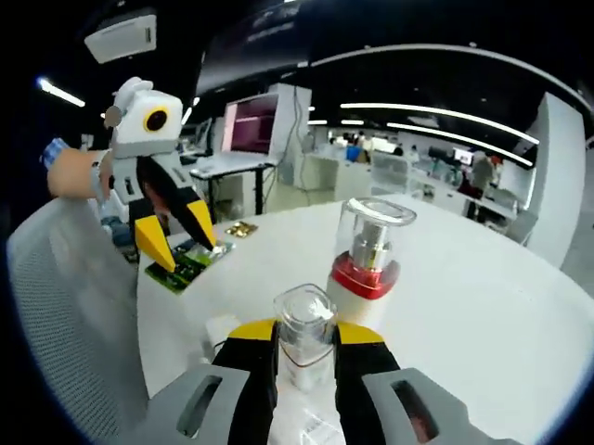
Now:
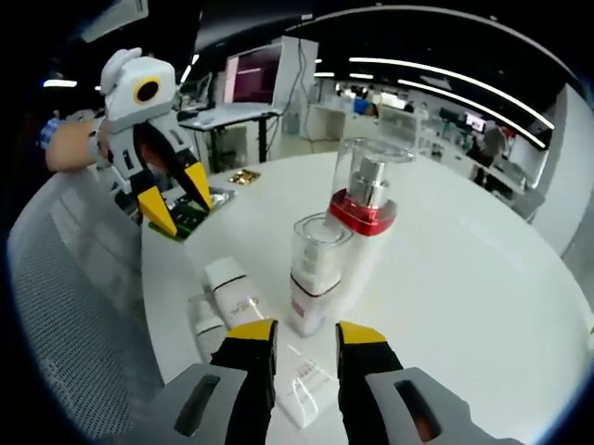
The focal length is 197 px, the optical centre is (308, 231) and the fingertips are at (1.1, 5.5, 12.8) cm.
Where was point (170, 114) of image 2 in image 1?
[173, 154]
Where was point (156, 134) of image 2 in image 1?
[159, 170]
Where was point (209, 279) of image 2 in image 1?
[208, 335]
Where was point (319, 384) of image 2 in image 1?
[327, 438]
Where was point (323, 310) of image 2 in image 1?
[316, 373]
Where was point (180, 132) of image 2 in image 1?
[182, 170]
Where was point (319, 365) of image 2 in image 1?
[327, 421]
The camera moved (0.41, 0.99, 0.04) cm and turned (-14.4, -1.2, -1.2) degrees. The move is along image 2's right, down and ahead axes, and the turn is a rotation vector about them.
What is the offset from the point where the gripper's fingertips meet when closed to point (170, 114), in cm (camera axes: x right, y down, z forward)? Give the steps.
Match in image 1: (173, 154)
Lens distortion: too large to triangulate
Depth by eye ≈ 14.7 cm
Right of the camera ≈ -15.2 cm
Down from the camera ≈ -12.9 cm
Offset = (right, down, depth) − fingertips = (-15.2, -12.9, 14.7) − (1.1, 5.5, 12.8) = (-16.3, -18.4, 1.9) cm
Between the fingers? no
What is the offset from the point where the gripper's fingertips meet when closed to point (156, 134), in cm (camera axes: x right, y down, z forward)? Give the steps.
Match in image 1: (159, 170)
Lens distortion: too large to triangulate
Depth by eye ≈ 13.9 cm
Right of the camera ≈ -15.8 cm
Down from the camera ≈ -10.0 cm
Offset = (right, down, depth) − fingertips = (-15.8, -10.0, 13.9) − (1.1, 5.5, 12.8) = (-16.9, -15.5, 1.1) cm
Between the fingers? no
